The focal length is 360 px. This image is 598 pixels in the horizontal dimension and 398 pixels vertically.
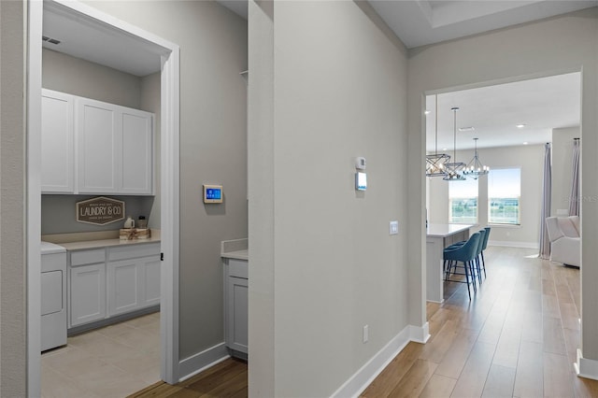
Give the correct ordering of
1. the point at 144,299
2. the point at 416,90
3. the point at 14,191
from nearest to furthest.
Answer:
the point at 14,191 < the point at 416,90 < the point at 144,299

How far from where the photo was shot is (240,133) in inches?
126

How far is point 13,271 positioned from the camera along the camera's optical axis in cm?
106

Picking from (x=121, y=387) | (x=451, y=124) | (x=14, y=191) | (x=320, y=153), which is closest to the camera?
(x=14, y=191)

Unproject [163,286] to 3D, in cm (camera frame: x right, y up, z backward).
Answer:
(-99, -64, -262)

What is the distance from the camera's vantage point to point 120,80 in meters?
4.63

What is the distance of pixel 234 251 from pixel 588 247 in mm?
2753

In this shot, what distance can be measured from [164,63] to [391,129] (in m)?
1.86

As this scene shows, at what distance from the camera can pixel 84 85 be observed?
14.0 feet

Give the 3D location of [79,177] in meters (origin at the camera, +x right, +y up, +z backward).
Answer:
(-2.41, 0.24, -3.95)

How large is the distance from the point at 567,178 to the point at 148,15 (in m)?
8.89

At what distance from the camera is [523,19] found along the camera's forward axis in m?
2.86

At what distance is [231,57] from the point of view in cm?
311

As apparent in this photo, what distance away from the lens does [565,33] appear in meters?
2.77

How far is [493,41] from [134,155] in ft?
13.3

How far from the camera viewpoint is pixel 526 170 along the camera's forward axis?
10164 mm

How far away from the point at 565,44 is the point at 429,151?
29.5ft

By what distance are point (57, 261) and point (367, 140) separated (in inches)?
118

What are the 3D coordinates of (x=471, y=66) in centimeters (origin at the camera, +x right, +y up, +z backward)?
(152, 116, -316)

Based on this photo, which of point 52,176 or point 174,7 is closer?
point 174,7

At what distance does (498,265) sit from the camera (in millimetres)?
7359

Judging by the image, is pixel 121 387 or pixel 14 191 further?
pixel 121 387

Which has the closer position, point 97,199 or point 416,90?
point 416,90
